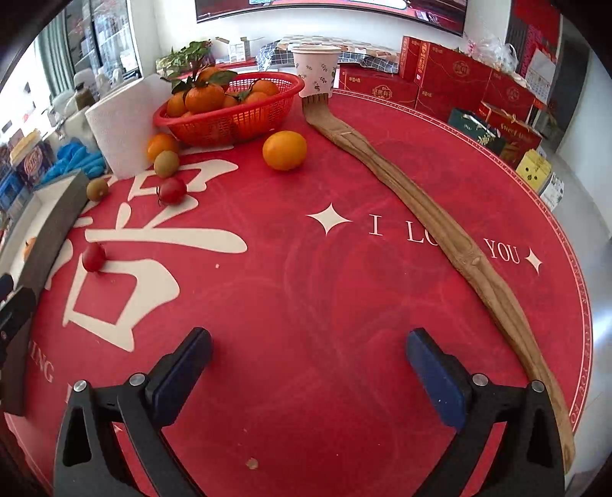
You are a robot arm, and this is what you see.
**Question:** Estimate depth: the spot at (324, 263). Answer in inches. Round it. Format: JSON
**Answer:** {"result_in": 5}

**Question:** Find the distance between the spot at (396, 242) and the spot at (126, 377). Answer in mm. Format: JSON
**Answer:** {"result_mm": 190}

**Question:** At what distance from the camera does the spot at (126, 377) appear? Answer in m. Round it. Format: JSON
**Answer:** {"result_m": 0.10}

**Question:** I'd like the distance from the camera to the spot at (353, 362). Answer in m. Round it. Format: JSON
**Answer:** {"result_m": 0.11}

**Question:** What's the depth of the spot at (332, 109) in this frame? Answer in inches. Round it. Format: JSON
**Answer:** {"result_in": 10}

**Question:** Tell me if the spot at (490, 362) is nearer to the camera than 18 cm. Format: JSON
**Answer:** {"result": true}

